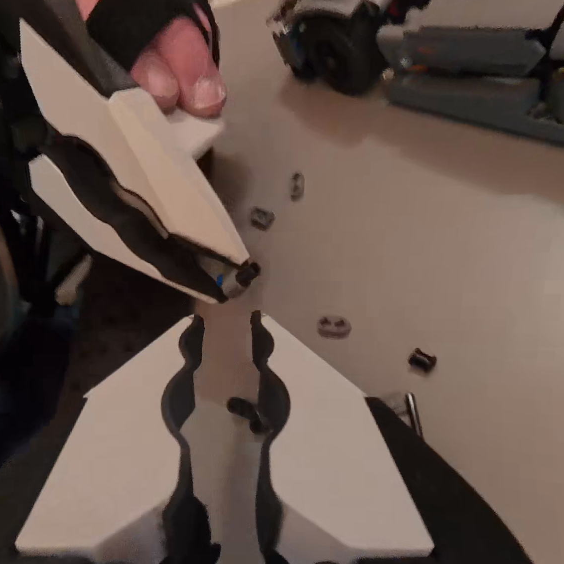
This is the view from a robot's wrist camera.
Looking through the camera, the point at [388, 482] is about 7 cm away.
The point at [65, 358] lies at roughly 29 cm from the camera.
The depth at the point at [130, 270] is 26 cm.
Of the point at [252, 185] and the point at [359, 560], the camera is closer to the point at [359, 560].
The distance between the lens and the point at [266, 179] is 26 cm.
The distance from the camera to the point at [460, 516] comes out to 7 cm.
